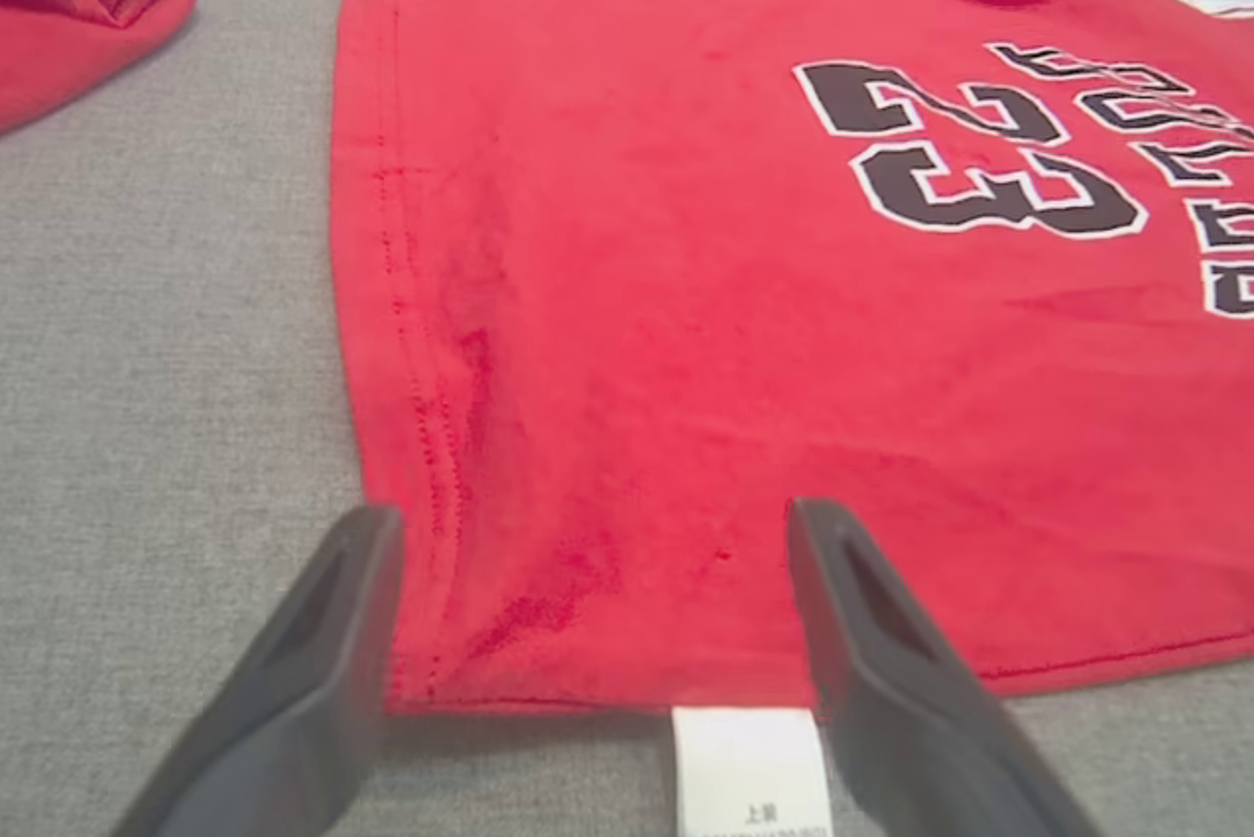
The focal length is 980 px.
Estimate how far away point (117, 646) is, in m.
0.159
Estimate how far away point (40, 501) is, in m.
0.174
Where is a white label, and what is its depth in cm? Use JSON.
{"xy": [751, 812], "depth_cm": 15.3}
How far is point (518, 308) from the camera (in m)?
0.209
